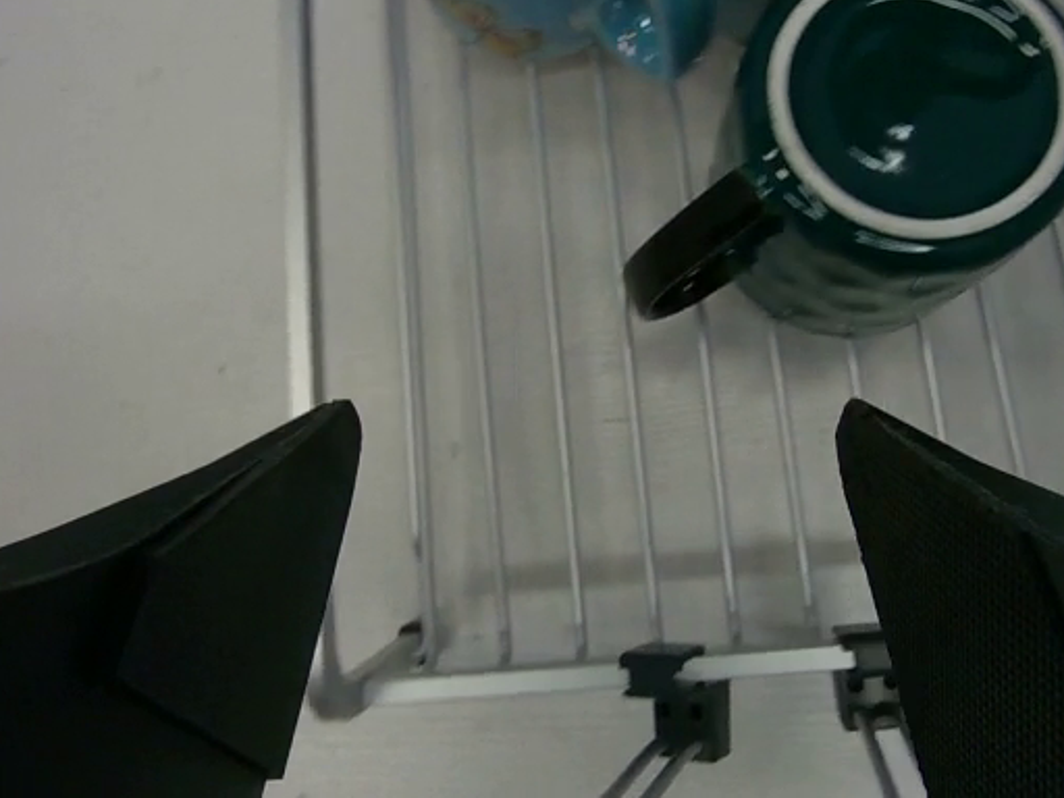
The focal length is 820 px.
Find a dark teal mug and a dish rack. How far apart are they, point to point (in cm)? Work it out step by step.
Dark teal mug: pixel (905, 138), depth ≈ 18.4 cm
Dish rack: pixel (622, 481), depth ≈ 30.2 cm
Offset in the image plane ≈ 11.8 cm
Depth offset = 30.2 - 18.4 = 11.8 cm
Straight-line distance = sqrt(offset in the image plane^2 + depth offset^2) = sqrt(11.8^2 + 11.8^2) = 16.7 cm
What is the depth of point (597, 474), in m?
0.30
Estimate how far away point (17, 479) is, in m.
0.32
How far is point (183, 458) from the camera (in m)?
0.32
